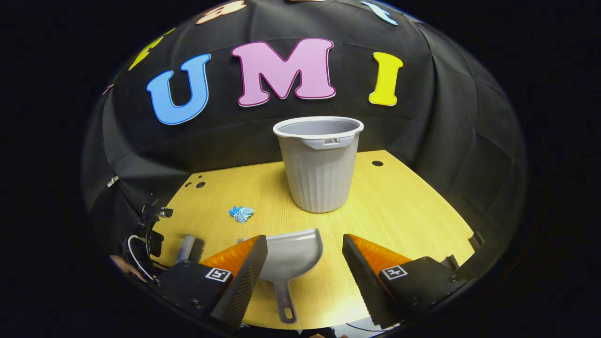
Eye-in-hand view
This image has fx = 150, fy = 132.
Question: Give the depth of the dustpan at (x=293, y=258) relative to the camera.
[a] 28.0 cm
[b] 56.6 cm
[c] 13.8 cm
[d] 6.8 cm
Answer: a

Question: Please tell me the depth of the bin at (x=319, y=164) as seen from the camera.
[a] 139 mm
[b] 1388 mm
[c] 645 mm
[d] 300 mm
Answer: d

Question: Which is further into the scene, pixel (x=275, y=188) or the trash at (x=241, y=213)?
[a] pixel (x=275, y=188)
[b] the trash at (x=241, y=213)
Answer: a

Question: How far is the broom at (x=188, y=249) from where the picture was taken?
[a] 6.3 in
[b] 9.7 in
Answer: b

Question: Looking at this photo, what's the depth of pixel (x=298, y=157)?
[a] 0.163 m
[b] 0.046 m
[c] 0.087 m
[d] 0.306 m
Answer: d

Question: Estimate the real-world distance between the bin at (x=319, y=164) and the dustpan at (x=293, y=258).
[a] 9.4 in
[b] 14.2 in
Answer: a

